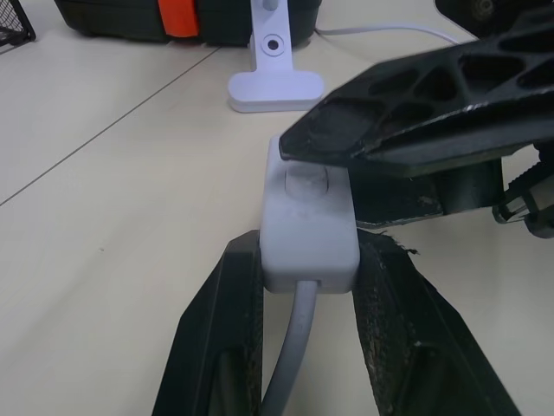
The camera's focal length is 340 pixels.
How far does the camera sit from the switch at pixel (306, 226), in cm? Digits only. 8.3
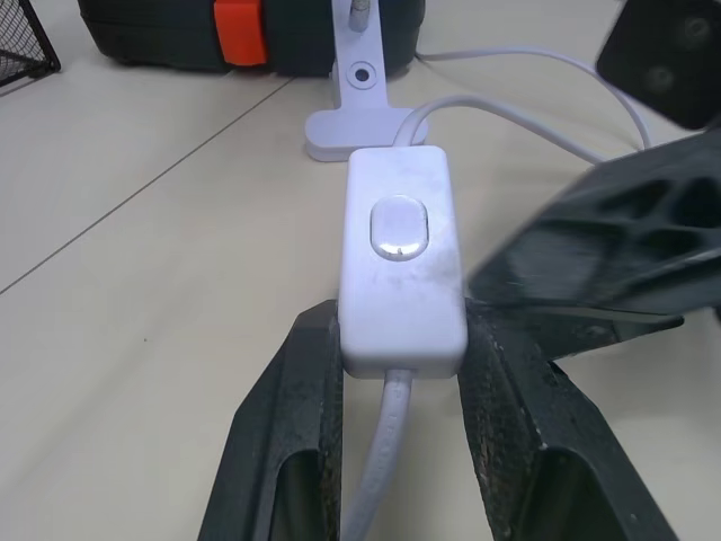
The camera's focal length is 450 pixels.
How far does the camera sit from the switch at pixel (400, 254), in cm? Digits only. 8.9
